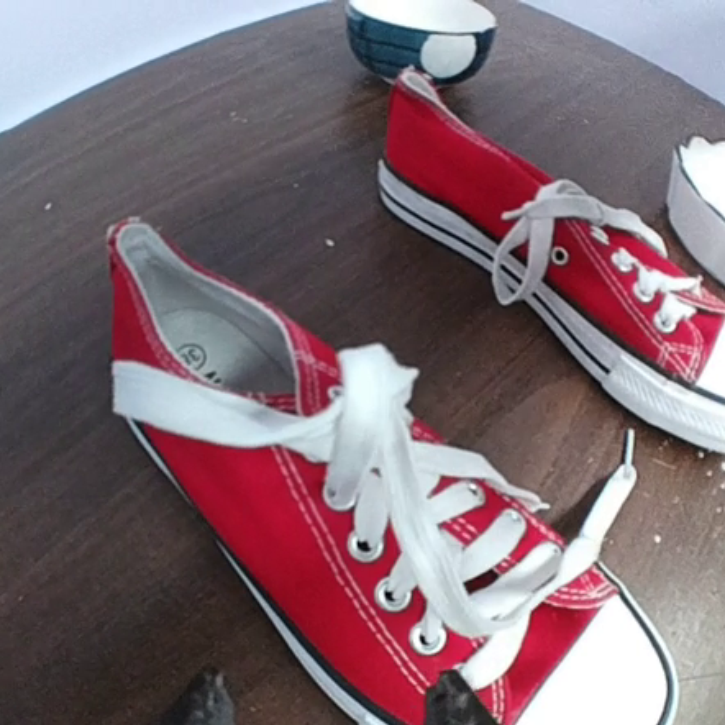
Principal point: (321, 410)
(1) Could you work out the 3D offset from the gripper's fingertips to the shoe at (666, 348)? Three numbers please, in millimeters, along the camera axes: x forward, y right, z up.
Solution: [109, 144, 79]
